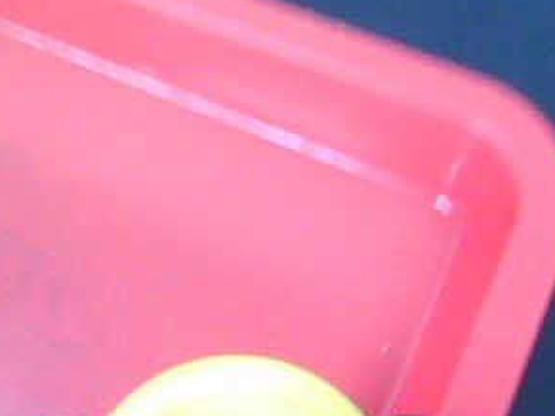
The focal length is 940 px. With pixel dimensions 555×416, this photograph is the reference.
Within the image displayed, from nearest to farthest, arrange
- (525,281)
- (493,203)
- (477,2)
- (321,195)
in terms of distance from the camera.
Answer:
(525,281) → (493,203) → (321,195) → (477,2)

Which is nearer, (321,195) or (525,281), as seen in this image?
(525,281)

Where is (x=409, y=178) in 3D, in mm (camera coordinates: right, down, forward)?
(39, -9, 283)

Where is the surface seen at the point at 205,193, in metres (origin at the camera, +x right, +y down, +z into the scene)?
(-0.022, -0.004, 0.288)

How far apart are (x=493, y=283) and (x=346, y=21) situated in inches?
4.54

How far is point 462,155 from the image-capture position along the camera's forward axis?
0.269m

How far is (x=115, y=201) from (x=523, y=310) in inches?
4.88

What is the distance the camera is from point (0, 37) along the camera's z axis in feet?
1.024

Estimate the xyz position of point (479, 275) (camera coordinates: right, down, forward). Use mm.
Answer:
(55, 19, 263)

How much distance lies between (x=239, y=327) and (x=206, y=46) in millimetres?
84

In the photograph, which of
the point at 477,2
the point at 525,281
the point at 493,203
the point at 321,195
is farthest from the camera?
the point at 477,2

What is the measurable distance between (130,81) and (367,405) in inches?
5.00

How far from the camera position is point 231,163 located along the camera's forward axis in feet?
0.958

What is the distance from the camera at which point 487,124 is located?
10.41 inches

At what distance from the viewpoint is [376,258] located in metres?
0.278

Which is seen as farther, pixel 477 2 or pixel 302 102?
pixel 477 2

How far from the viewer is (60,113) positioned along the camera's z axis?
30.0 centimetres

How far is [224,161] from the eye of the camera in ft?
0.959

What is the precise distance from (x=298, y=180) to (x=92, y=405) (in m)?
0.091

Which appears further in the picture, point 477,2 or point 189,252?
point 477,2

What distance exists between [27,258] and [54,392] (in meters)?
0.043

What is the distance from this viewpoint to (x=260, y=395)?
10.3cm

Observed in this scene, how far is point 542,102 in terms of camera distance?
30.4 cm
